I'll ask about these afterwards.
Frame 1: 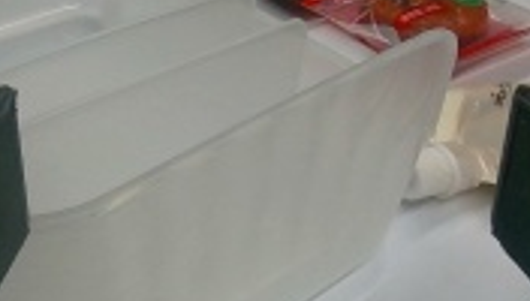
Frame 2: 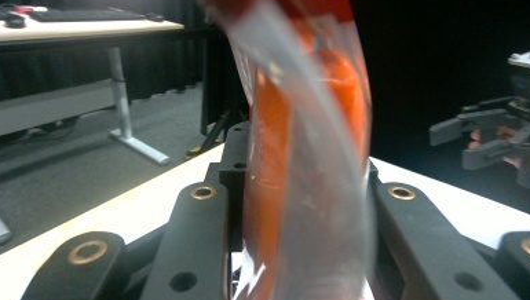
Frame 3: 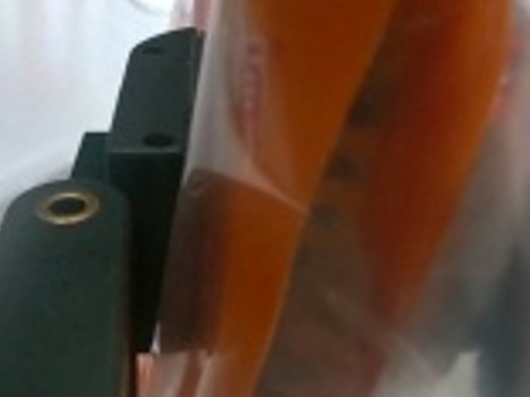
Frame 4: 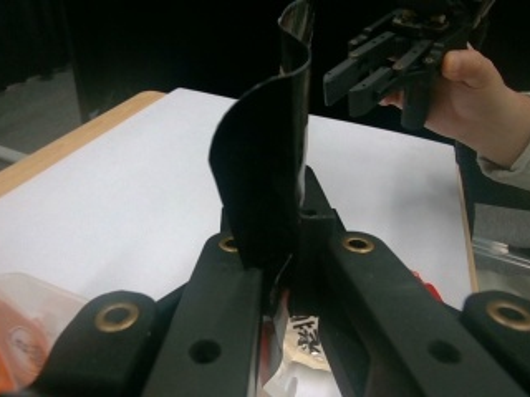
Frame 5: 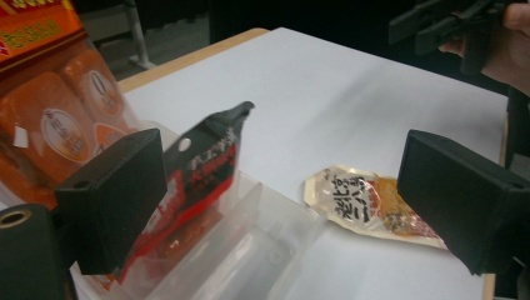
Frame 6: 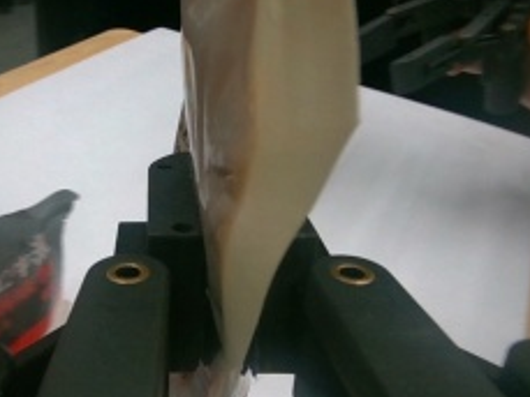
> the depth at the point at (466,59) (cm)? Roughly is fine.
The camera is 35 cm from the point at (466,59).
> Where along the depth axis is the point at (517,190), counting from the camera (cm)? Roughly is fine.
Approximately 52 cm.
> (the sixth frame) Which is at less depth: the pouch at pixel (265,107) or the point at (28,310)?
The pouch at pixel (265,107) is closer.
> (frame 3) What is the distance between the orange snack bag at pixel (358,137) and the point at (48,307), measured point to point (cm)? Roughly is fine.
Looks like 4 cm.
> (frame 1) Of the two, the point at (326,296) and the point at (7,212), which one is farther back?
It would be the point at (326,296).
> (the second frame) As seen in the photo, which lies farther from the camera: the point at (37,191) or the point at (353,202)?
The point at (37,191) is the farther one.
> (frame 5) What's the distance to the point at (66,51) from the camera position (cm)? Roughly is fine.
19 cm from the camera.
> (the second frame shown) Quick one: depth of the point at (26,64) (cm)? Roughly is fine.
Close to 153 cm.
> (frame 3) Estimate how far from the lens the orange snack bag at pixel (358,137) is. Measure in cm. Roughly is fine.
About 8 cm.
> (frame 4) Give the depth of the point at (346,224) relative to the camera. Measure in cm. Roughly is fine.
Looks like 42 cm.
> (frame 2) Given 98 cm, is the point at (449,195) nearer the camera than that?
Yes
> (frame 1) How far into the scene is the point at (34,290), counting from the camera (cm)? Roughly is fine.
About 12 cm from the camera.
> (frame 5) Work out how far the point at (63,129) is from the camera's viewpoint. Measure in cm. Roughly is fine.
Roughly 16 cm.
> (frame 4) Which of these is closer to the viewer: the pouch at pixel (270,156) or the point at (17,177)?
The pouch at pixel (270,156) is in front.
